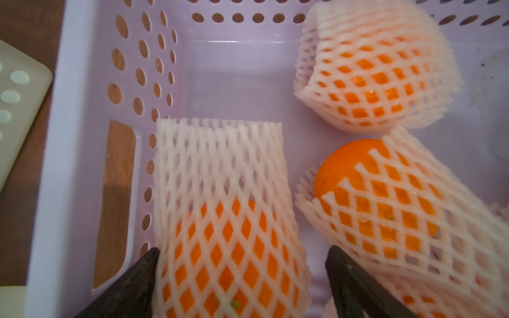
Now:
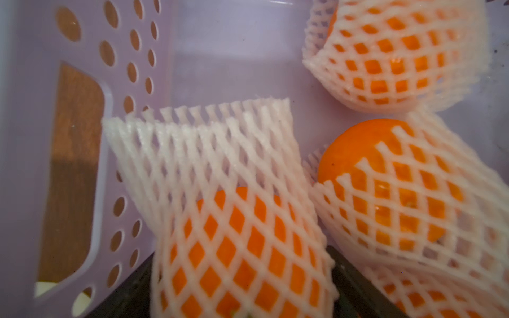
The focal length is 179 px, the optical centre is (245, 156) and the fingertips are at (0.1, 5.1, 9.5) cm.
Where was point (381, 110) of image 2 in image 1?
[367, 131]
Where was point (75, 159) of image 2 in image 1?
[109, 183]
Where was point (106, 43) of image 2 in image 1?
[137, 98]
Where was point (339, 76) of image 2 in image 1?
[324, 105]
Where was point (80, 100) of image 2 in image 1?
[113, 135]
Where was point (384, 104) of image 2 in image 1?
[367, 126]
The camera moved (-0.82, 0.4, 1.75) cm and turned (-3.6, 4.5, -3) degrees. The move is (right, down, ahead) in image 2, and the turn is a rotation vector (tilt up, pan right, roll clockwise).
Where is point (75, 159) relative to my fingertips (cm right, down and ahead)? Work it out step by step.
Match in image 1: (109, 183)
Lens distortion: small, but non-square pixels can throw off triangulation
Estimated depth ≈ 11.9 cm
Right of the camera = (x - centre x) × depth / focal length = (75 - 245) × 11.9 / 179 = -11.3 cm
Down from the camera = (y - centre y) × depth / focal length = (159 - 156) × 11.9 / 179 = 0.2 cm
From the fingertips = (right, down, depth) - fingertips = (-11.3, 0.2, 11.9) - (0.1, 5.1, 9.5) = (-11.4, -4.9, 2.4) cm
Between the fingers? no
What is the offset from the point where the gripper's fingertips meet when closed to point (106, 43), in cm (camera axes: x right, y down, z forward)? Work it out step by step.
Match in image 1: (137, 98)
Lens distortion: small
With the camera's turn undone = (137, 98) rotated by (3.6, -4.5, 3) degrees = (118, 75)
Parallax in y = 75 - 43 = 32 px
Pixels from centre = 75 - 156 = -81 px
Depth = (focal length × move down - pixels from centre × move ahead) / parallax = (179 × 0.4 - (-81) × 1.75) / 32 = (71.6 - (-141.75)) / 32 = 213.35 / 32 = 6.7 cm
Right of the camera ≈ -5.2 cm
Down from the camera ≈ -3.9 cm
From the fingertips = (right, down, depth) - fingertips = (-5.2, -3.9, 6.7) - (0.1, 5.1, 9.5) = (-5.3, -9.0, -2.8) cm
Between the fingers? no
